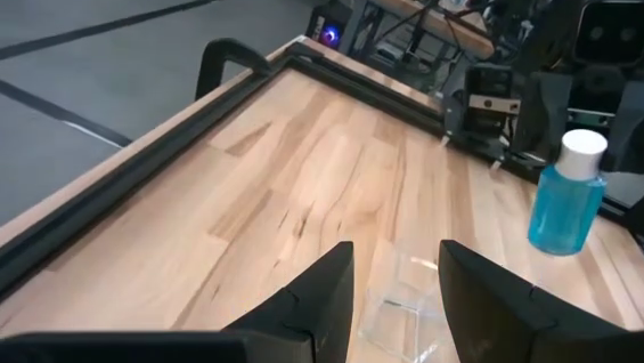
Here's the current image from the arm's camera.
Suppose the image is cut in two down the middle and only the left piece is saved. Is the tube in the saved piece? no
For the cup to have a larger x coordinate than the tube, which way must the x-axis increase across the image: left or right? left
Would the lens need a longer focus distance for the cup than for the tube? yes
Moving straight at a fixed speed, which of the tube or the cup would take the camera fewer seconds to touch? the tube
